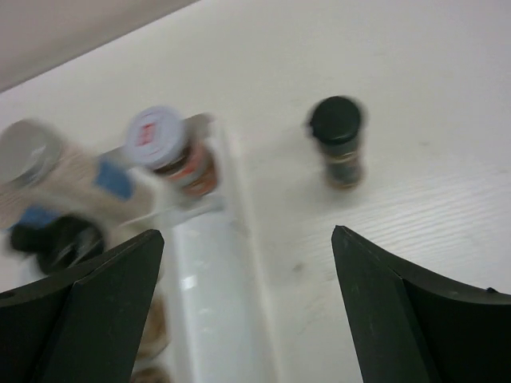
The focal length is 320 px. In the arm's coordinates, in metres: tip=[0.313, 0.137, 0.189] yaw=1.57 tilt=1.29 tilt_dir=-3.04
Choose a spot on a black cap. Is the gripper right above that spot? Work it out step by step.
Black cap: at (336, 120)
Going straight down, the gripper lands at: (312, 280)
Gap right in the picture ≈ 0.046 m
Gap up in the picture ≈ 0.097 m
Picture right, in the arm's axes = (cos(yaw), sin(yaw)) = (cos(1.57), sin(1.57)) = (0.001, 1.000)
Picture up, in the arm's axes = (-sin(yaw), cos(yaw)) = (-1.000, 0.001)
Move = gap right × picture right + gap up × picture up = 0.046 × (0.001, 1.000) + 0.097 × (-1.000, 0.001) = (-0.097, 0.046) m
Goal = tip + move = (0.313, 0.137) + (-0.097, 0.046) = (0.216, 0.183) m
Length of the move = √((-0.097)² + 0.046²) = 0.107 m
Lined up (within 0.02 m)? 0.107 ≥ 0.02, so no
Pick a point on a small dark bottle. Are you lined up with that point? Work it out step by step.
Small dark bottle: at (72, 239)
Going straight down, the gripper lands at: (312, 280)
Gap right in the picture ≈ -0.162 m
Gap up in the picture ≈ 0.024 m
Picture right, in the arm's axes = (cos(yaw), sin(yaw)) = (cos(1.57), sin(1.57)) = (0.001, 1.000)
Picture up, in the arm's axes = (-sin(yaw), cos(yaw)) = (-1.000, 0.001)
Move = gap right × picture right + gap up × picture up = -0.162 × (0.001, 1.000) + 0.024 × (-1.000, 0.001) = (-0.024, -0.162) m
Goal = tip + move = (0.313, 0.137) + (-0.024, -0.162) = (0.289, -0.025) m
Length of the move = √((-0.024)² + (-0.162)²) = 0.164 m
Lined up (within 0.02 m)? 0.164 ≥ 0.02, so no
